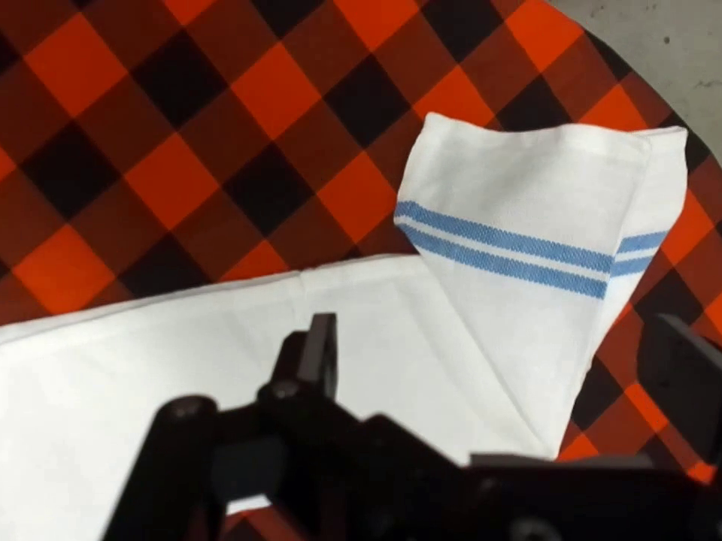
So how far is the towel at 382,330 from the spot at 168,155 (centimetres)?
16.4 centimetres.

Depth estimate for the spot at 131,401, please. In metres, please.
0.328 metres.

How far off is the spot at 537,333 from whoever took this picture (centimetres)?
31.4 centimetres.

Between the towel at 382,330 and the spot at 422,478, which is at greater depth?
The towel at 382,330.

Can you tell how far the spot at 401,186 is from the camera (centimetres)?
34.2 centimetres.

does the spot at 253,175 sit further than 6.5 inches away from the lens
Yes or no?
Yes.

